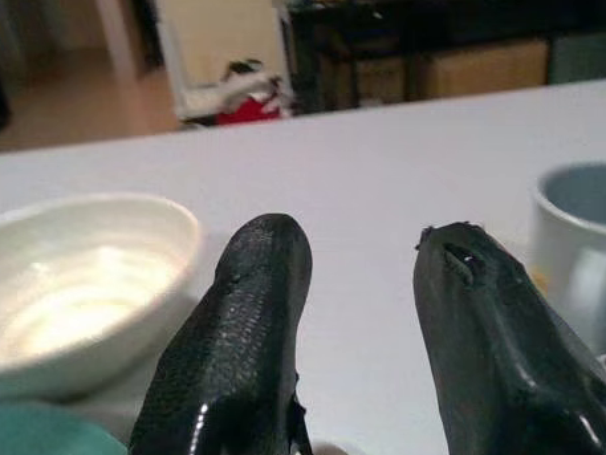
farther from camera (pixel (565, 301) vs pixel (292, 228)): pixel (565, 301)
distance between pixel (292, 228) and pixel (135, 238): 289mm
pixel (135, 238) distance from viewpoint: 359mm
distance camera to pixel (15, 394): 254mm
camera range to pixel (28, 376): 243mm
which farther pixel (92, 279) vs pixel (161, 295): pixel (92, 279)
